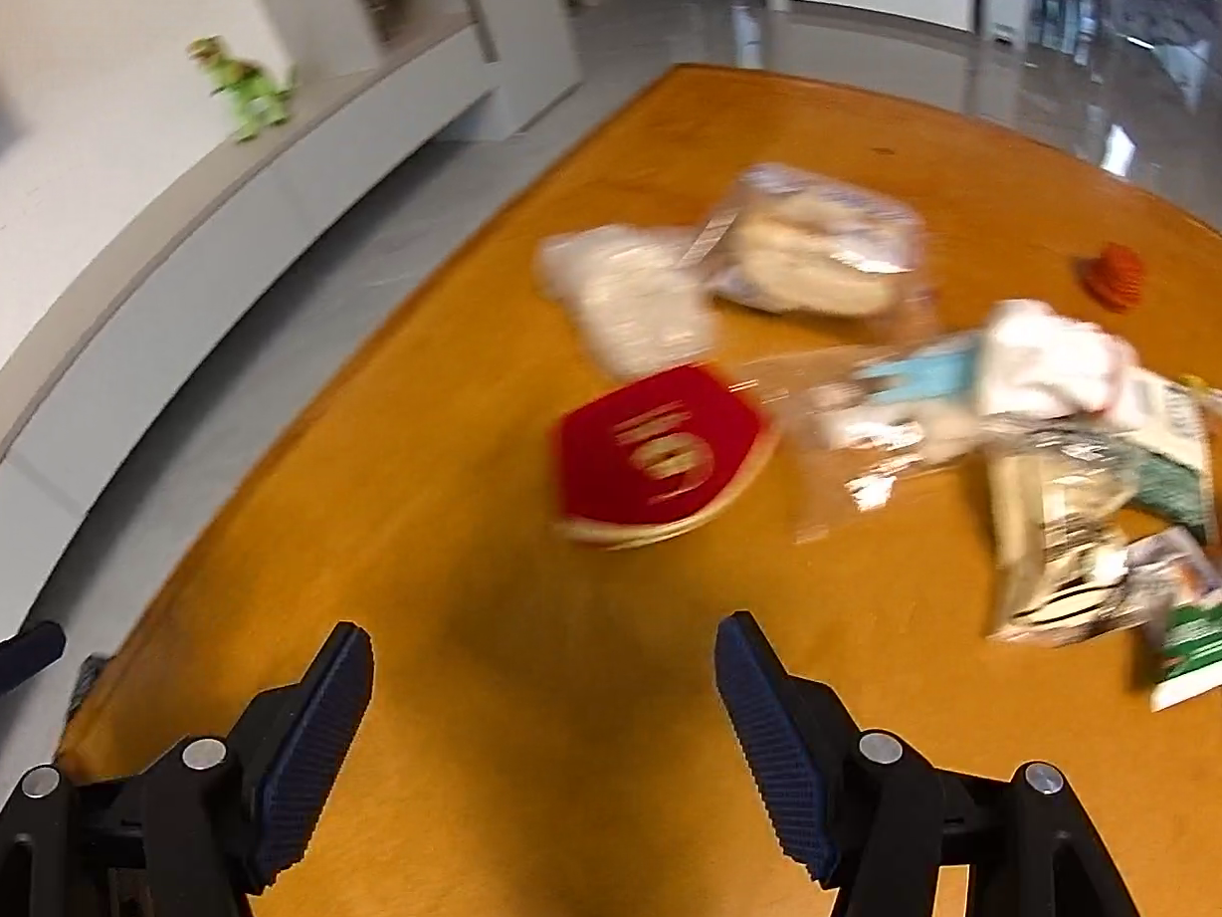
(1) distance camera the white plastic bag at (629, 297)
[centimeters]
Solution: 27.9 cm.
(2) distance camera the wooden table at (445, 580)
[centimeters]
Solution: 25.8 cm.
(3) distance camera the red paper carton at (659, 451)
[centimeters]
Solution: 22.9 cm.
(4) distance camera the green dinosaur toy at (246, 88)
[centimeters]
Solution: 88.4 cm.
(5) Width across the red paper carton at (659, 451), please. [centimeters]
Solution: Best guess: 6.2 cm.
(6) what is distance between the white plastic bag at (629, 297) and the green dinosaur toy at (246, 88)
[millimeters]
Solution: Approximately 1067 mm.
